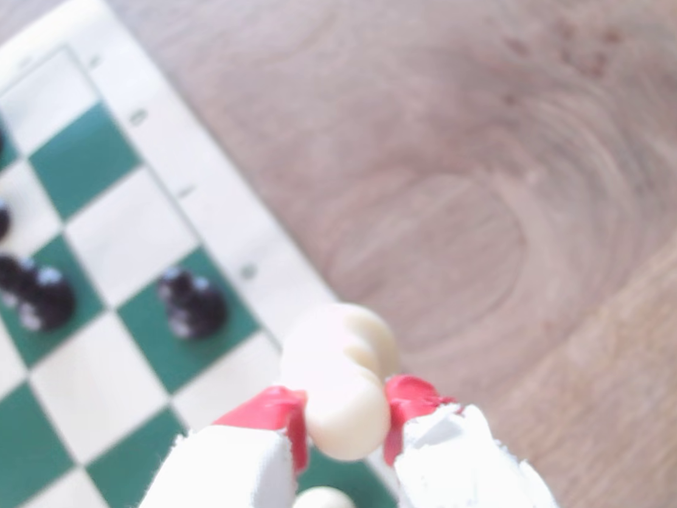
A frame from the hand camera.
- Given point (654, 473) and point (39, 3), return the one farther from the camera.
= point (39, 3)
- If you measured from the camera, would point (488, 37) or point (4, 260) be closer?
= point (4, 260)
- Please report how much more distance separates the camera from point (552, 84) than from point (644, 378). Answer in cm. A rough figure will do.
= 4
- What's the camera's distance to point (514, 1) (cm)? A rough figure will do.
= 27
